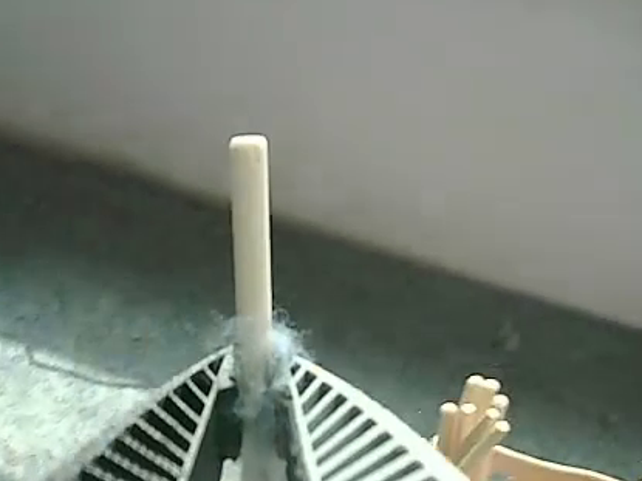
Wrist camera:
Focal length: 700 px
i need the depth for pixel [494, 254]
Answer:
513 millimetres
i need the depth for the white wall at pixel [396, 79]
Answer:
417 millimetres
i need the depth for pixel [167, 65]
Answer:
437 millimetres
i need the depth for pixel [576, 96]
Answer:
406 millimetres
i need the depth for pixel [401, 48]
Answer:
402 millimetres
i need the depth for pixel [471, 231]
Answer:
500 millimetres
